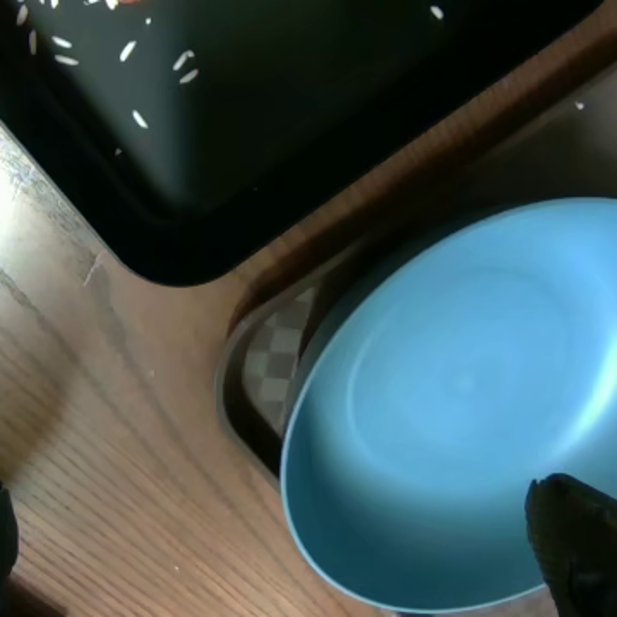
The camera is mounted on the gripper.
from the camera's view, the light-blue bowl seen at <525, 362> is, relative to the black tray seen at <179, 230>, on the right.
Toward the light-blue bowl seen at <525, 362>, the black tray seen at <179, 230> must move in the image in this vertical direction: down.
